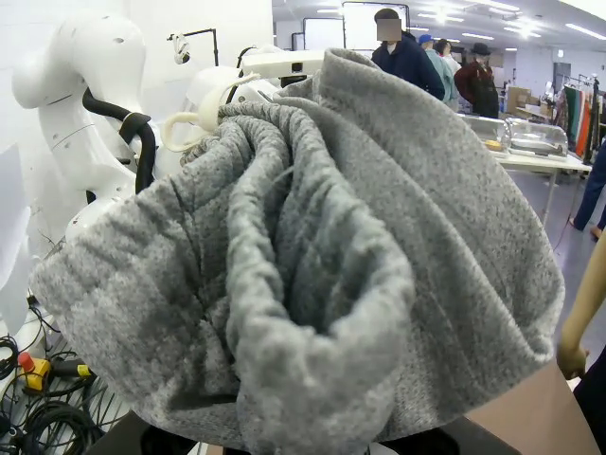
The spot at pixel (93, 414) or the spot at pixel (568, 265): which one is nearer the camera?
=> The spot at pixel (93, 414).
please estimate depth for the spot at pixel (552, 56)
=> 4.06 m.
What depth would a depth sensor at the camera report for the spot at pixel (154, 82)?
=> 2.21 m.
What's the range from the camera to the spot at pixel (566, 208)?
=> 2.88 m.
